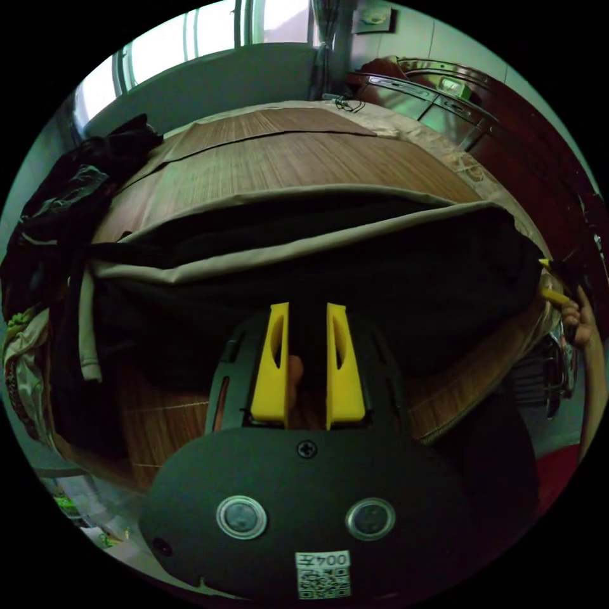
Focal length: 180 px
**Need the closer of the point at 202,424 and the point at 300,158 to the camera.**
the point at 202,424

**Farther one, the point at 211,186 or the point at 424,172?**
the point at 424,172

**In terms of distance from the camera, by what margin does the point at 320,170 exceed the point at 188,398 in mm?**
191 mm

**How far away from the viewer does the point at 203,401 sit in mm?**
170 mm

